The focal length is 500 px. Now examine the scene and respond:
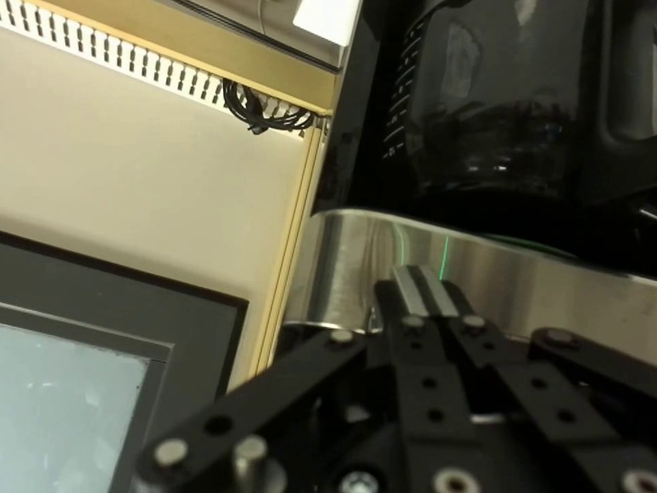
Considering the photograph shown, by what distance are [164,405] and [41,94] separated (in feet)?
1.135

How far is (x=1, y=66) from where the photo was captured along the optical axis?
0.514m

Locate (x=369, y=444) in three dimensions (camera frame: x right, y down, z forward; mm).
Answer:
(8, 37, 94)

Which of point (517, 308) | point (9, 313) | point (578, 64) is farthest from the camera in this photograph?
point (9, 313)

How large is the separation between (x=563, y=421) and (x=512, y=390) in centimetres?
1.0

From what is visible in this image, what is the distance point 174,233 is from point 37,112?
184 millimetres

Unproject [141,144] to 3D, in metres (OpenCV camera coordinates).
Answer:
(-0.203, -0.111, 0.544)

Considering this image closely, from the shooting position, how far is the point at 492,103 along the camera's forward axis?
248 mm

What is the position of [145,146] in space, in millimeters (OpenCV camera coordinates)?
(-199, -108, 545)

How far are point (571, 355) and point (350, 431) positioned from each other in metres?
0.055

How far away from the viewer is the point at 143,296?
0.497 metres

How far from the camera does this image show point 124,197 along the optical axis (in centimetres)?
52.2

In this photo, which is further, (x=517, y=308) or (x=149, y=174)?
(x=149, y=174)

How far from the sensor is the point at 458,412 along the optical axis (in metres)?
0.090

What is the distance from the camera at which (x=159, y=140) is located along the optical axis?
553 millimetres

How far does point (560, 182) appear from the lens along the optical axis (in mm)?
231

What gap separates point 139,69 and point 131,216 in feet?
0.545

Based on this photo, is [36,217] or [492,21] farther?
[36,217]

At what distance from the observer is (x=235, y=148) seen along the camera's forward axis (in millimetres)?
580

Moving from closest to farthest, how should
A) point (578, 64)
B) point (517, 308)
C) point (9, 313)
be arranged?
point (517, 308)
point (578, 64)
point (9, 313)

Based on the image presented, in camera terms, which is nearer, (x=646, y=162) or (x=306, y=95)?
(x=646, y=162)

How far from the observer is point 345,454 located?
0.385 ft

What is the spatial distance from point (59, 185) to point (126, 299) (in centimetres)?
13.5
